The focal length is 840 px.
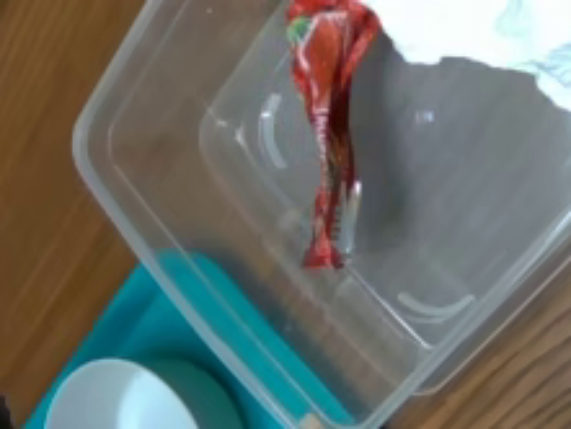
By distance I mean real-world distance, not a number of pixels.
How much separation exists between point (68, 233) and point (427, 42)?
28.3 cm

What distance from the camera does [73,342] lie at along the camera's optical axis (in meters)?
0.560

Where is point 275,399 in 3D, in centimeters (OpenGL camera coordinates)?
(-0.3, -8.8, -41.9)

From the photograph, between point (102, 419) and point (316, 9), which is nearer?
point (316, 9)

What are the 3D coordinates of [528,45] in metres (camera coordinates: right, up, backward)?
(0.102, 0.071, -0.336)

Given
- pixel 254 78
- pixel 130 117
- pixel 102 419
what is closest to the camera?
pixel 130 117

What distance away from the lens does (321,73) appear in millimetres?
389

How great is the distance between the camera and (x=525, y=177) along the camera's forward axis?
37.2 centimetres

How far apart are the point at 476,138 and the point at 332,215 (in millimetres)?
77

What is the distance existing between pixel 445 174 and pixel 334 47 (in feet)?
0.262

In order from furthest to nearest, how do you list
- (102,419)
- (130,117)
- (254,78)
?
1. (102,419)
2. (254,78)
3. (130,117)

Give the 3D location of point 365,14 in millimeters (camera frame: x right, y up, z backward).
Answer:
(38, 94, -388)

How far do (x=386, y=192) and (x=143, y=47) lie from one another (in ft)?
0.445

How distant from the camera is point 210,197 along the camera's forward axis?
47.4 centimetres

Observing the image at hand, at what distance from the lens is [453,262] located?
0.398m

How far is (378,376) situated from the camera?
1.407 feet

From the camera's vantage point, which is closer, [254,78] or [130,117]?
[130,117]

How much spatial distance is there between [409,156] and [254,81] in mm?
96

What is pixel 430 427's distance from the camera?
1.377ft

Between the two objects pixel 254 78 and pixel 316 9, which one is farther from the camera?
pixel 254 78

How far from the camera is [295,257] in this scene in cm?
44.9

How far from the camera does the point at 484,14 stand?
0.345 metres

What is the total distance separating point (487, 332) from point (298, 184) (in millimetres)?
123
